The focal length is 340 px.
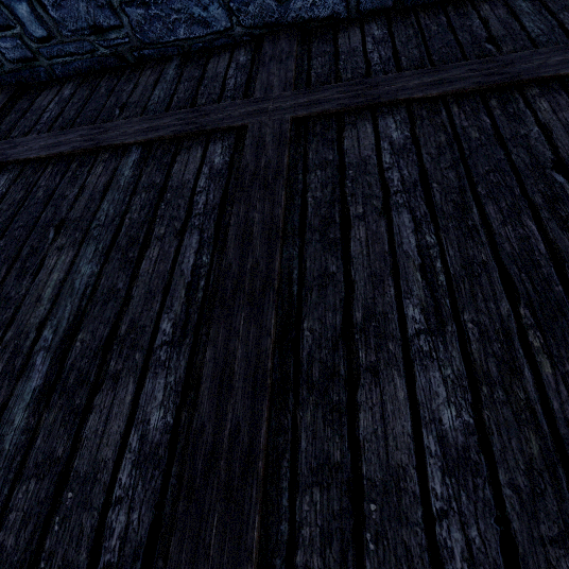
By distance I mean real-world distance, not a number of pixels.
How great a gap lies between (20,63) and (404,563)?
502 centimetres

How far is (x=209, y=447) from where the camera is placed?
1372 mm

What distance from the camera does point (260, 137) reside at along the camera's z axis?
228 centimetres

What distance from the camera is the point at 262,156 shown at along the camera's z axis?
7.13 feet

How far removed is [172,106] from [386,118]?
1.78m

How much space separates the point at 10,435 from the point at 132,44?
11.2 ft

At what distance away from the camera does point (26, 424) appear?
5.46ft

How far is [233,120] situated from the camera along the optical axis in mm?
2455

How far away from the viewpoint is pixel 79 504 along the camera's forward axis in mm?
1425

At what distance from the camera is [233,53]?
306 centimetres

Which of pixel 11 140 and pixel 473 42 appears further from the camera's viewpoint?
pixel 11 140

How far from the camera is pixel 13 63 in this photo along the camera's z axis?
3543 millimetres

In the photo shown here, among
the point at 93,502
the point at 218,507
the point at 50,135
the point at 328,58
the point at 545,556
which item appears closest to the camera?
the point at 545,556

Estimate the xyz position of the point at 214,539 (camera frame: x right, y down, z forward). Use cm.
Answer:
(-23, 86, 122)

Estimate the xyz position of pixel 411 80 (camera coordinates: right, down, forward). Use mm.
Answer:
(878, -1410, 2219)

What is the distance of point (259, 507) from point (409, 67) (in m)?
2.80

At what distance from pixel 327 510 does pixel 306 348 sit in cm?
58

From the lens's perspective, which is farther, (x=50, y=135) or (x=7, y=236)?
(x=50, y=135)

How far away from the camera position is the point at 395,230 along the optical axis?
5.55ft

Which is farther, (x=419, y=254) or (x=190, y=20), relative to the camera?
(x=190, y=20)

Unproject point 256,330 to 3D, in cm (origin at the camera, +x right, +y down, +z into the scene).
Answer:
(-12, 21, 157)

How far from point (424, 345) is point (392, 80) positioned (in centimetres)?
191

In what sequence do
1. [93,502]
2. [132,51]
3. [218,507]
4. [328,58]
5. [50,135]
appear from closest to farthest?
[218,507]
[93,502]
[328,58]
[50,135]
[132,51]
